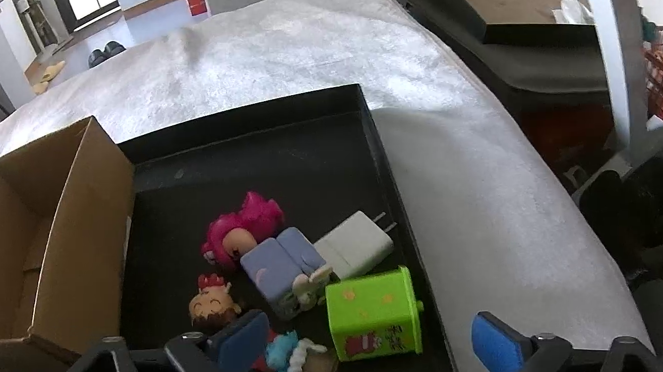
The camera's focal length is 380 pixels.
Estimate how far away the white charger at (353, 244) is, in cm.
26.3
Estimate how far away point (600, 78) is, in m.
0.44
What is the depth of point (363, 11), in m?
0.51
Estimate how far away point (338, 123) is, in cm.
35.1
